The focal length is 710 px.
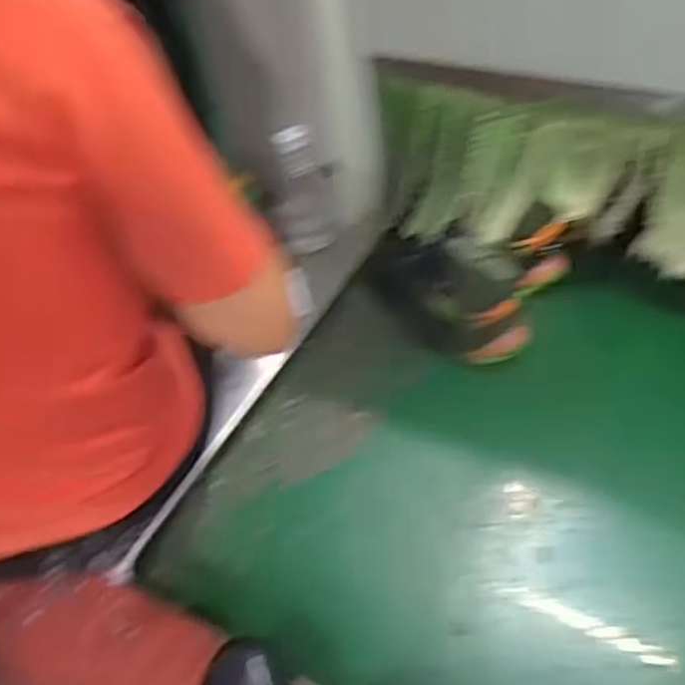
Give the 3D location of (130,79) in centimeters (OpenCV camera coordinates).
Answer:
(-13.8, -17.1, 46.3)

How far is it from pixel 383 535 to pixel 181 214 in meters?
0.462

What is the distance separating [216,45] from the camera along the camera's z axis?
1.027 meters

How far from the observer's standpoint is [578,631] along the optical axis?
685 mm

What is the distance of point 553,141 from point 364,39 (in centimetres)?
26.6

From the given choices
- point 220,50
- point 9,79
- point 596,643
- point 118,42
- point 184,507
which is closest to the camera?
point 9,79

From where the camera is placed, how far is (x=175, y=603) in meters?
0.723

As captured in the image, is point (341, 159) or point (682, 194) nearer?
point (682, 194)

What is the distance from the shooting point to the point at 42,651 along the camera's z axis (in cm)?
65.6

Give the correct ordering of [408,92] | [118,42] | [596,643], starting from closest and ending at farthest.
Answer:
[118,42]
[596,643]
[408,92]

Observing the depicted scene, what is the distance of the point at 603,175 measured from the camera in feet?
2.718

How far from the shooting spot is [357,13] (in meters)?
0.864

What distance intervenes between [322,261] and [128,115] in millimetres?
575

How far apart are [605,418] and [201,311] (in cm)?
49.6

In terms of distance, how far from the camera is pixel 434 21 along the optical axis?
867 millimetres

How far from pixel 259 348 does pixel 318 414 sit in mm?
260

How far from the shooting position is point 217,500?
782 mm

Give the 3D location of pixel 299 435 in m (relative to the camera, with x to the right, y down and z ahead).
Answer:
(-0.050, 0.108, 0.830)

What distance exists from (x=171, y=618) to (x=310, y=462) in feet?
0.725

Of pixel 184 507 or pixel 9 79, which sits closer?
pixel 9 79

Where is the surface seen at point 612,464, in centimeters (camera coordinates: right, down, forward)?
(30.4, 13.7, 79.6)

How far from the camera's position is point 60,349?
576mm

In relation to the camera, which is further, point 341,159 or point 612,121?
point 341,159
